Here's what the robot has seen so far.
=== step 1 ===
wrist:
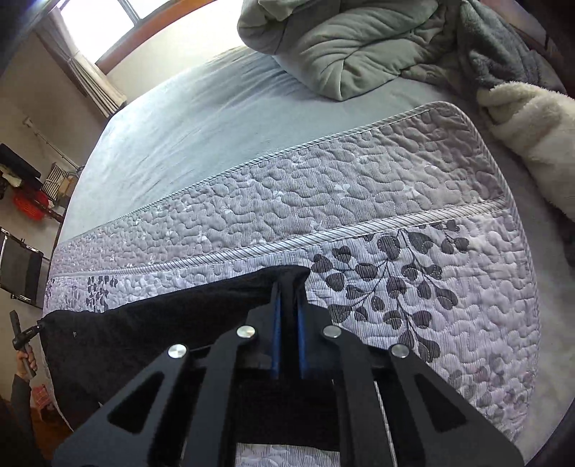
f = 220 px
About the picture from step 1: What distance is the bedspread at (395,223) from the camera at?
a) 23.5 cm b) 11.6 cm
a
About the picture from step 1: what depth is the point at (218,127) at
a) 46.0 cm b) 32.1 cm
a
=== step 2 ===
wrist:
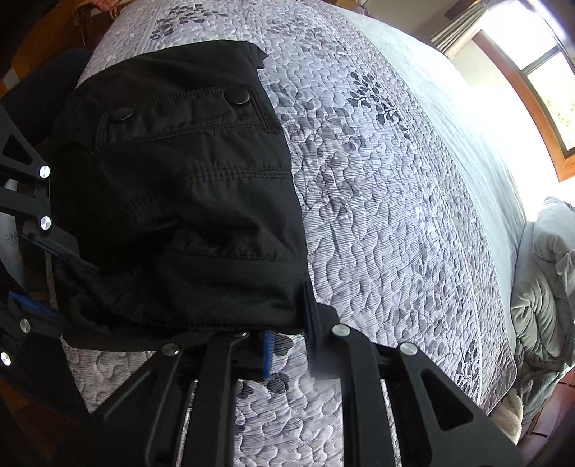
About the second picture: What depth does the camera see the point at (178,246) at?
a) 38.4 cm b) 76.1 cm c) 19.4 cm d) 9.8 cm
d
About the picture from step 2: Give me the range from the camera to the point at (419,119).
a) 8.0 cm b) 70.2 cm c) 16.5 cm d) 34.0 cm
d
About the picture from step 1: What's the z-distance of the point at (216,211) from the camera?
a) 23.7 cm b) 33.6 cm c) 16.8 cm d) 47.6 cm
b
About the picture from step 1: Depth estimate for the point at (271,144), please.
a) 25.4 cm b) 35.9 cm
b
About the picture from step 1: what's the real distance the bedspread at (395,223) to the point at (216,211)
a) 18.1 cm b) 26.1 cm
b
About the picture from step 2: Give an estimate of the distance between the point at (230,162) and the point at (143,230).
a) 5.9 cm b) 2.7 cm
a
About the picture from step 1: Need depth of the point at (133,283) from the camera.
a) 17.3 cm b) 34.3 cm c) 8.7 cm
b
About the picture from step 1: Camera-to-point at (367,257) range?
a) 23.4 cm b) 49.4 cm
a
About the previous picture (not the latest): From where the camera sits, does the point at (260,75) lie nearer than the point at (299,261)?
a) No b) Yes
a
